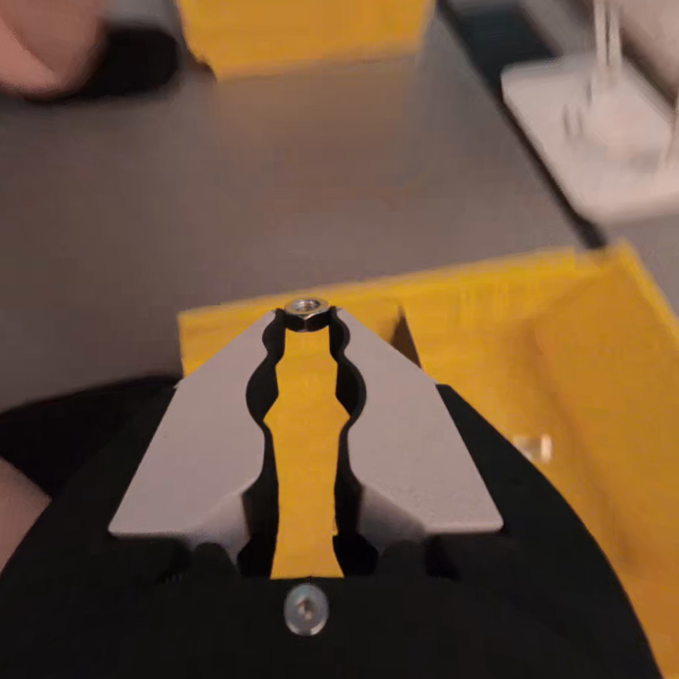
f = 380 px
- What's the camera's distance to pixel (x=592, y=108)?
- Looks like 18.0in.
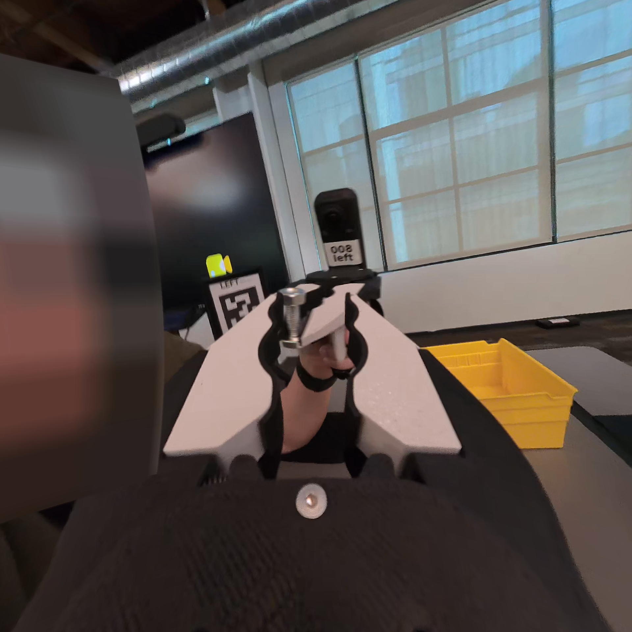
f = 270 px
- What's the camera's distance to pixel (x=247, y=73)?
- Looks like 91.5in.
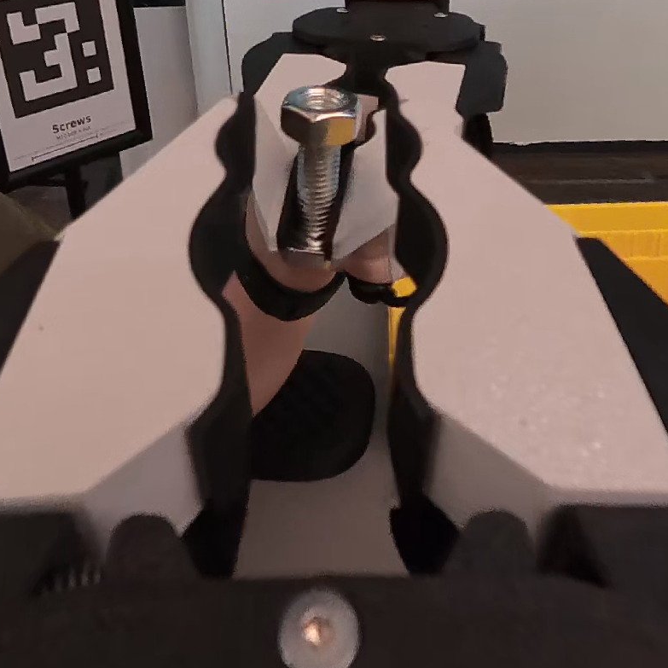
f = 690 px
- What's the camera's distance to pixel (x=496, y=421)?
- Looks like 2.9in.
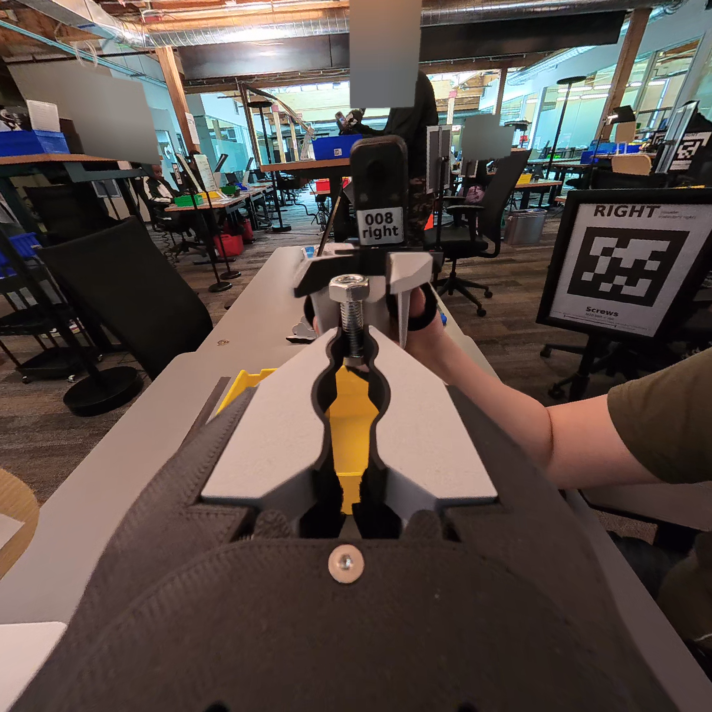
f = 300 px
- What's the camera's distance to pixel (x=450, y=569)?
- Looks like 1.9in.
